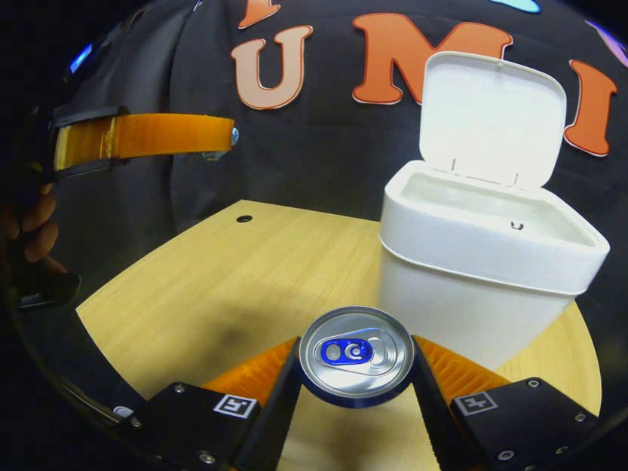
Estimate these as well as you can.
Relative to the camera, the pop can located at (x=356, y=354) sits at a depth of 11.0 cm.
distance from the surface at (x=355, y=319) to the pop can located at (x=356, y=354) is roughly 2.3 cm
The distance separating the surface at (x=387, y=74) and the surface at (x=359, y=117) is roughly 13.9 cm.
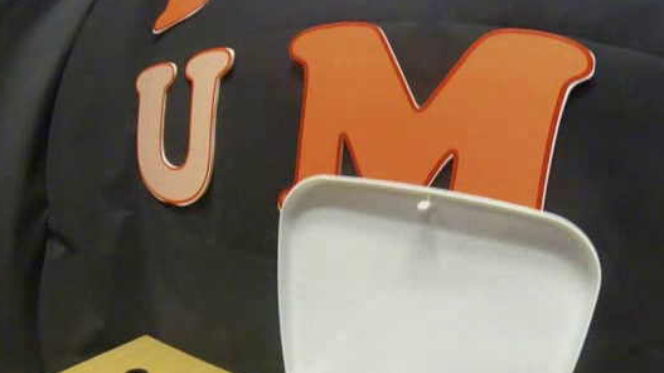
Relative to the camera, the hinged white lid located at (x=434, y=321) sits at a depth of 19.4 cm.
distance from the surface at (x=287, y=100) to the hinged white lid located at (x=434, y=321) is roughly 38.1 cm
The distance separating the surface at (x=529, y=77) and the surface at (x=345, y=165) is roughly 22.0 cm.
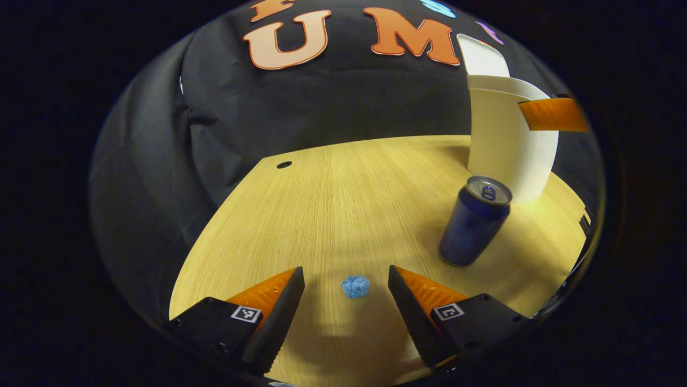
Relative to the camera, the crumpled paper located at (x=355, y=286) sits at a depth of 14.6 cm.
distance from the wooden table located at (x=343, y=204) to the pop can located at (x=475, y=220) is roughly 20.9 cm
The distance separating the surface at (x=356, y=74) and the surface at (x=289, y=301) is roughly 60.9 cm.
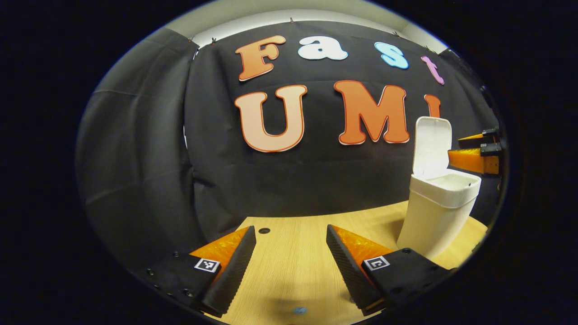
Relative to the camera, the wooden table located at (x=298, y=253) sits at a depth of 39.1 cm.
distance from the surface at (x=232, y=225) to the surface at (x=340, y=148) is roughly 64.3 cm
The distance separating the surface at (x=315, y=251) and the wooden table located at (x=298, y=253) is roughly 5.7 cm.
